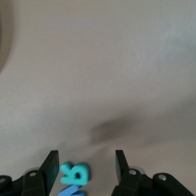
[request] In which direction and by how much should the end effector translate sideways to align with the teal letter near 74,173? Roughly is fine.
[reply] 0.02 m to the left.
[request] Looking at this wrist-camera photo, should the end effector go up or down to be pointed right at the teal letter near 74,173?
[reply] Down.
[request] How far past the fingertips, in the pointing direction, is the teal letter near 74,173? Roughly is fine.
[reply] About 0.03 m.
